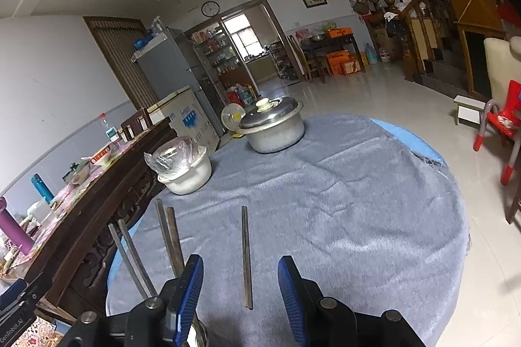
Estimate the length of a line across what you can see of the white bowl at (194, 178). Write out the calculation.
Actual size ≈ 14.8 cm
Edges: (167, 187), (211, 167)
Apparent size = sqrt((211 - 167)^2 + (187 - 167)^2) = 48 px
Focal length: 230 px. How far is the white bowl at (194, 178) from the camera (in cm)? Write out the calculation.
Distance = focal length * actual size / apparent size = 230 * 14.8 / 48 = 70.9 cm
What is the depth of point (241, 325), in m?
0.281
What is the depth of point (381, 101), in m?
1.890
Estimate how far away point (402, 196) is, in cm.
31.0
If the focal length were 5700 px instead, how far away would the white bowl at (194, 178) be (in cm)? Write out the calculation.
Distance = focal length * actual size / apparent size = 5700 * 14.8 / 48 = 1757.5 cm
